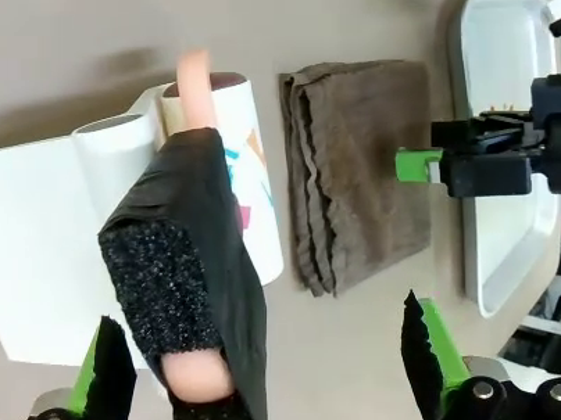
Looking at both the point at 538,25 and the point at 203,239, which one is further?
the point at 538,25

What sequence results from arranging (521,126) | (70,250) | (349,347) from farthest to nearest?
(349,347)
(521,126)
(70,250)

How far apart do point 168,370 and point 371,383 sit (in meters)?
0.373

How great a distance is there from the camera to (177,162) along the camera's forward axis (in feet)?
0.436

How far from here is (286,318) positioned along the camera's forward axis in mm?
351

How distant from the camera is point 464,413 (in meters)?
0.090

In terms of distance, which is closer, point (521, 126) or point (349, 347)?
point (521, 126)

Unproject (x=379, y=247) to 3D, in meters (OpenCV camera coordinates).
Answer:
(0.080, 0.030, 0.396)

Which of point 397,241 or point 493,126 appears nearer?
point 493,126

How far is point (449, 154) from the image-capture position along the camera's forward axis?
326 mm

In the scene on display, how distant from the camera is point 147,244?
0.318 feet

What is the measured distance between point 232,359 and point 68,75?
17.2cm

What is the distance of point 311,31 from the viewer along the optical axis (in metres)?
0.327

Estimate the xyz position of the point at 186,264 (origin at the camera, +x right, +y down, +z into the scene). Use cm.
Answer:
(-1.9, 1.1, 9.9)

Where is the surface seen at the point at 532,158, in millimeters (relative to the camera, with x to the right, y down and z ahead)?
(168, -33, 305)

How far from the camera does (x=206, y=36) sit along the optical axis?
0.270 meters

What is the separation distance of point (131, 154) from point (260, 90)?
0.546ft

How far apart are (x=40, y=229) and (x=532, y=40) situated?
68.1cm

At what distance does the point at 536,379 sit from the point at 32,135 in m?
0.894

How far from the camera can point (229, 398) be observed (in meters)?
0.114

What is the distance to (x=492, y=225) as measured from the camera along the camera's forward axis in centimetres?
58.7

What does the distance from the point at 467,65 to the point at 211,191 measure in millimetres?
394

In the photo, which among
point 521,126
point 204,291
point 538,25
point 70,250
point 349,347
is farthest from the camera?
point 538,25
